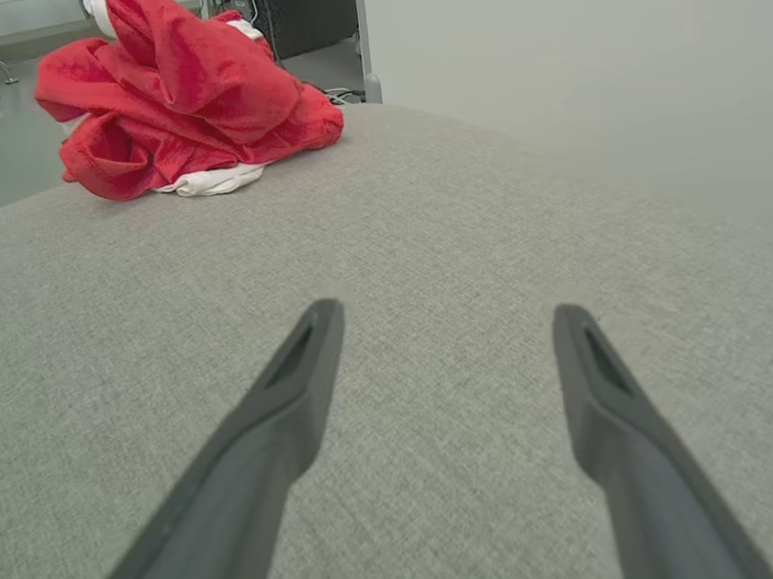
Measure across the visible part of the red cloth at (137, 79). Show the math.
Physical span ≈ 17.0 cm
Edge pixels: (40, 105), (267, 45)
Span in pixels = √((267 − 40)² + (105 − 45)²) = 235 px
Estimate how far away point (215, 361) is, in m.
0.236
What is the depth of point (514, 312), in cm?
25.3
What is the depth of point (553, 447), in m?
0.192
